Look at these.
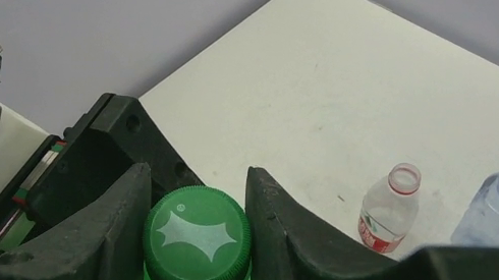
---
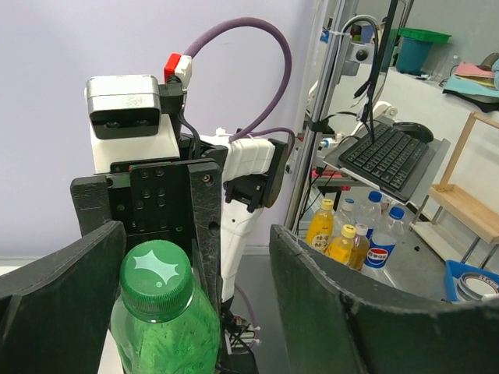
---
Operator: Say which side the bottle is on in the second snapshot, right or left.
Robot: left
